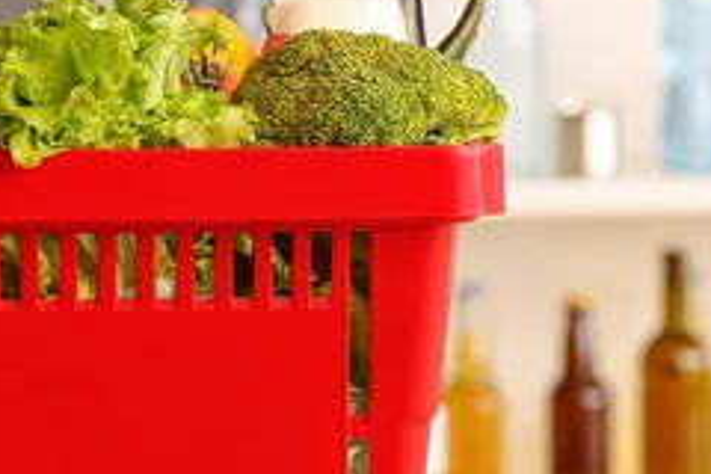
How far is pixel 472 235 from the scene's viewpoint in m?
2.96

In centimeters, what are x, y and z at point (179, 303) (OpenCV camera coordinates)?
(-7, 3, 94)

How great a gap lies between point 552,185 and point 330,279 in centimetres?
174

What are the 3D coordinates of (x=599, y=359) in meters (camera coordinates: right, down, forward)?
(0.32, 0.16, 3.04)

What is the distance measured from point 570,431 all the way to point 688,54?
50 cm

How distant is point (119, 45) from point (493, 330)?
2.10 m

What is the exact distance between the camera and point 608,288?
304 centimetres

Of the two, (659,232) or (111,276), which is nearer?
(111,276)

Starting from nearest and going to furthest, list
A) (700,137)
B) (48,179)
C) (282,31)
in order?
(48,179), (282,31), (700,137)

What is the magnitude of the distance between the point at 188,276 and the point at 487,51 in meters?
1.90

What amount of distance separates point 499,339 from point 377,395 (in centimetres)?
207

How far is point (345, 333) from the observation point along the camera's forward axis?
37.8 inches

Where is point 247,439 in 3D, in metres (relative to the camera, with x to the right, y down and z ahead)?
(-0.04, 0.08, 0.96)

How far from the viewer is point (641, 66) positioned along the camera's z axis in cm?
302

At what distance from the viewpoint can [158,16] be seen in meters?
0.99

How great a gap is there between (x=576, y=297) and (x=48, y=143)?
1.88m

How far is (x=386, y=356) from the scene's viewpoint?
3.17ft

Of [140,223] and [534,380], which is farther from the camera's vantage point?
[534,380]

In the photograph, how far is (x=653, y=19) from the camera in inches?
119

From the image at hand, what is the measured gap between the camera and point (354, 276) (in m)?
0.98

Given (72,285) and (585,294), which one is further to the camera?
(585,294)

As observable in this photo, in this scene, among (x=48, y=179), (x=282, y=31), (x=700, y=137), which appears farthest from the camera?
(x=700, y=137)

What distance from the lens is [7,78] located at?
919mm
